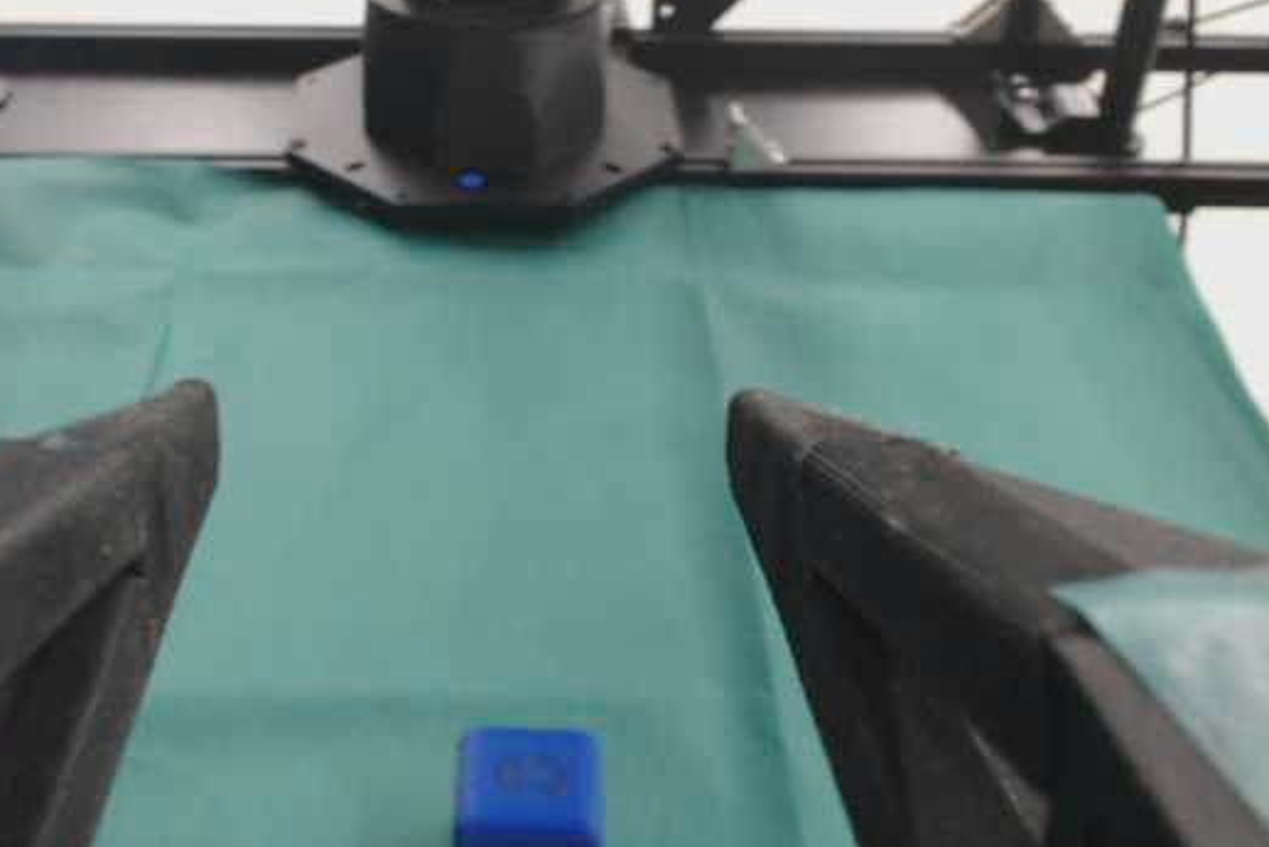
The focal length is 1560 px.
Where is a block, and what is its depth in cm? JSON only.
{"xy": [531, 801], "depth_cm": 40.1}
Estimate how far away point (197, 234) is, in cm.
73.1
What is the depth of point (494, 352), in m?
0.650
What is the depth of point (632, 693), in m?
0.492
